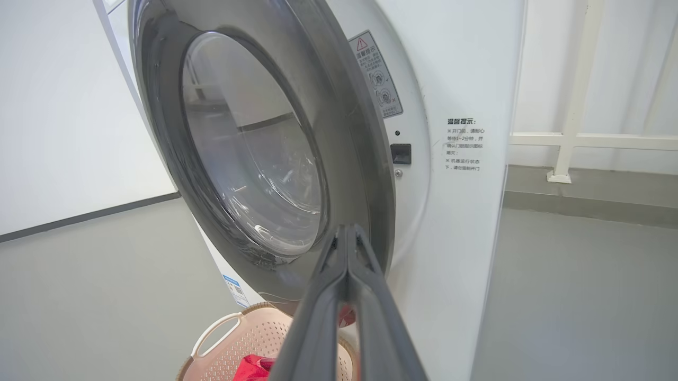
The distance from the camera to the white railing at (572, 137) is 0.754 m.
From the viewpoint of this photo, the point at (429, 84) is 0.208 m away.
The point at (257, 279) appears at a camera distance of 0.422 m.
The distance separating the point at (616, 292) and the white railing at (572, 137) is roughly 0.446 m.
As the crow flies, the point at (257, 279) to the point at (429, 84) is 0.377 m.
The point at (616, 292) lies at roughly 0.549 m from the camera.
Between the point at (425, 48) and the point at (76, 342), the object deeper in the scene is the point at (76, 342).
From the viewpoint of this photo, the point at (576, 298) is 0.555 m away.
